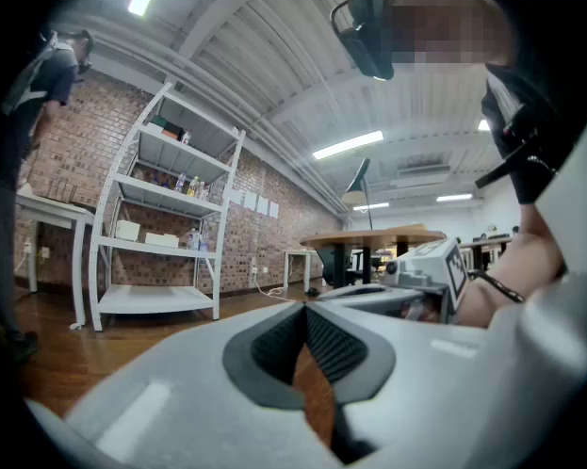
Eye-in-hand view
Question: Is pixel <273, 231> further away from the camera than pixel <230, 233>? Return a boolean.
Answer: True

Question: Pixel <323, 107> vs pixel <263, 156>: is the first one farther from the camera? Return a boolean.
Answer: False

Question: How far back from the lens is pixel <210, 289>?
Answer: Its depth is about 4.8 feet.

Question: How much distance separates the camera from pixel <289, 257>?
Answer: Depth: 8.6 feet.

Question: In this picture, how far from the camera is pixel <348, 182>?
Answer: It's roughly 12.1 feet from the lens.

Question: What distance separates pixel <263, 156> from pixel <273, 231>?
Answer: Straight line: 4.4 feet.

